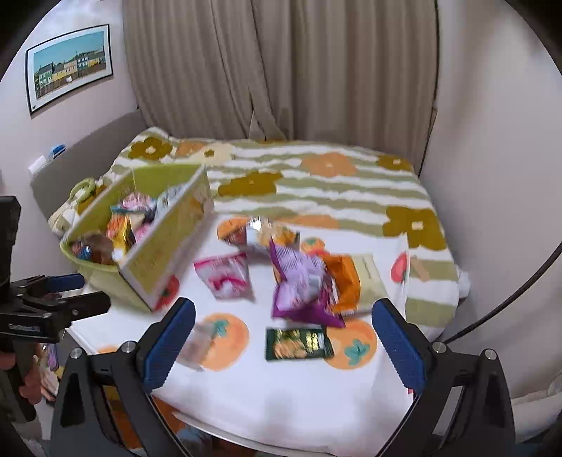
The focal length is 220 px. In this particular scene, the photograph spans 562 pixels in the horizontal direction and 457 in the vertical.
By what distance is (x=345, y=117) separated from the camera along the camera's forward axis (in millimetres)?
1169

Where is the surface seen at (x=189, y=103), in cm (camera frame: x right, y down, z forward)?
(-69.2, -102.7, 127.3)

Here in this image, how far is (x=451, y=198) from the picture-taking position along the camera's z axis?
79.5 centimetres

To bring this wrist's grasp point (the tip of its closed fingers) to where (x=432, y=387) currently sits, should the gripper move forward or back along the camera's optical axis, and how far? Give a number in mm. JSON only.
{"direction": "back", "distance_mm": 84}

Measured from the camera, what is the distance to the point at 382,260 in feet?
1.27

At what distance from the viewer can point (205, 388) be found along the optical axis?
0.775 feet

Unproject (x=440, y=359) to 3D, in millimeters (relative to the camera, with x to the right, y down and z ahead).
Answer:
(60, 45, 56)

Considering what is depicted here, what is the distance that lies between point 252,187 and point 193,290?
2.091 ft

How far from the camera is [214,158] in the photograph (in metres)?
1.13

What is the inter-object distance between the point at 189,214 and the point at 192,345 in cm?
24.7

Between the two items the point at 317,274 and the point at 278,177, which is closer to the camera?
the point at 317,274

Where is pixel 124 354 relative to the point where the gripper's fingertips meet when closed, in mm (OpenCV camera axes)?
(-61, 7, -72)

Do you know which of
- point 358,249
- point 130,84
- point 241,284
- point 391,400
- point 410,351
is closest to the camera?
point 410,351

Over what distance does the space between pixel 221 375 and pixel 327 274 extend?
0.22 meters

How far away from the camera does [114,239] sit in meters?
0.36

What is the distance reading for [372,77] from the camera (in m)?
0.93

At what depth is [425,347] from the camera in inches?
2.52

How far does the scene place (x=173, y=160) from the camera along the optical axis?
115.3 cm

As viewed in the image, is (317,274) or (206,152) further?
(206,152)

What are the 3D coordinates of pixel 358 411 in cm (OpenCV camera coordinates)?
(10.2, 22.6, 20.6)

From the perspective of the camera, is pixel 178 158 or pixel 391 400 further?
pixel 178 158

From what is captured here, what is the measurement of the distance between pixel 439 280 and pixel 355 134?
1.10 meters

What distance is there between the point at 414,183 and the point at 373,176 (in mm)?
219

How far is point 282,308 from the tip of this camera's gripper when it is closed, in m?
0.14

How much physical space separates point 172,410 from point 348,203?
83.3 cm

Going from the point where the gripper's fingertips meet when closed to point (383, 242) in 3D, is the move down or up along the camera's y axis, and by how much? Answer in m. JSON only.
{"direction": "up", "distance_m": 0.032}

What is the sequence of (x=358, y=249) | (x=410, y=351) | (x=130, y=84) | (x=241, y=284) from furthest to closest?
(x=130, y=84) → (x=358, y=249) → (x=241, y=284) → (x=410, y=351)
